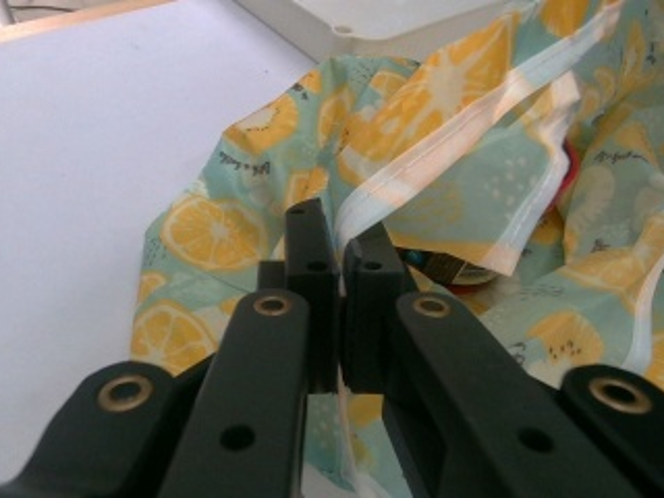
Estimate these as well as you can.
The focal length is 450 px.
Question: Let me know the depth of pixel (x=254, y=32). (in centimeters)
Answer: 36.5 cm

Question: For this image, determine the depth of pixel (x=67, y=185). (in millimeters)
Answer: 235 mm

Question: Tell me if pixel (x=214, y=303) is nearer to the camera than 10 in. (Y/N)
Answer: Y

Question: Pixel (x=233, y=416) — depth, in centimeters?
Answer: 5.3 cm

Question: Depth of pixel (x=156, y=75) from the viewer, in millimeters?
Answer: 309 mm

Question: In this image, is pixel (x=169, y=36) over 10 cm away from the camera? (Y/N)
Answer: Y

